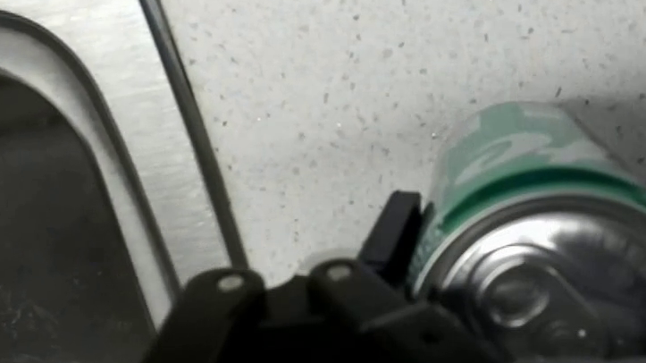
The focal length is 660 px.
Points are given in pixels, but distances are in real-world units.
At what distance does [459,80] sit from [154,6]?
11.1cm

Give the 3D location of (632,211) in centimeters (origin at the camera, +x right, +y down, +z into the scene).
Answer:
(5.7, 0.6, 11.4)

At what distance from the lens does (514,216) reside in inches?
4.55

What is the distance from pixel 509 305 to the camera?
0.382 ft

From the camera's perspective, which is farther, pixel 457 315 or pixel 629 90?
pixel 629 90

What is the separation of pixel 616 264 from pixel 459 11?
0.126 meters

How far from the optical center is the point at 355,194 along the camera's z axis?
24.2 centimetres

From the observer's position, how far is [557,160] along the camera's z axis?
124 millimetres

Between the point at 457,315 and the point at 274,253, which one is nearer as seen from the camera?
the point at 457,315

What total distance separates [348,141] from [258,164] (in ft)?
0.116

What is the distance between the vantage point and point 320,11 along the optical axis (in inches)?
8.96

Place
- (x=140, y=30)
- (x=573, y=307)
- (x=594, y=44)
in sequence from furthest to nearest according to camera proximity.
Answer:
(x=140, y=30) > (x=594, y=44) > (x=573, y=307)

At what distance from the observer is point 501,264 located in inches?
4.57

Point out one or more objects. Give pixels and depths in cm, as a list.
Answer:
- sprite [538, 159]: 12.6 cm

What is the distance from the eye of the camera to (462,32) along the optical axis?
0.218 m

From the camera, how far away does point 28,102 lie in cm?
27.3

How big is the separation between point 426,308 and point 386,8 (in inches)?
5.67

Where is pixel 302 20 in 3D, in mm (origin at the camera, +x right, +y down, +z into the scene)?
(-7, -56, 230)
